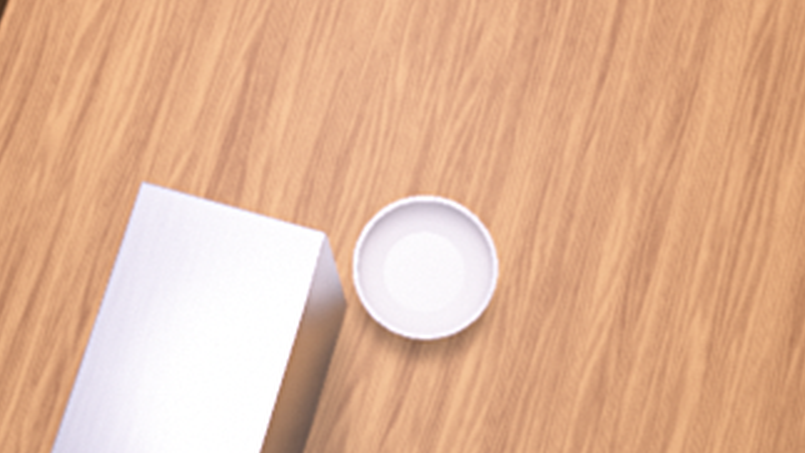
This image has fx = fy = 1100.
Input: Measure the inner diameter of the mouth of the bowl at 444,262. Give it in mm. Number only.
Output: 83
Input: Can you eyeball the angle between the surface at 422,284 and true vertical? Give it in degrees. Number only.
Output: 90
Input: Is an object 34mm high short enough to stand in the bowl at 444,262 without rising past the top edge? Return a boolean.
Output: False
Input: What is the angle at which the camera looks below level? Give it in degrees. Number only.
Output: 78
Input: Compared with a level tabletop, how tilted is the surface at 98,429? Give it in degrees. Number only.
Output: 0
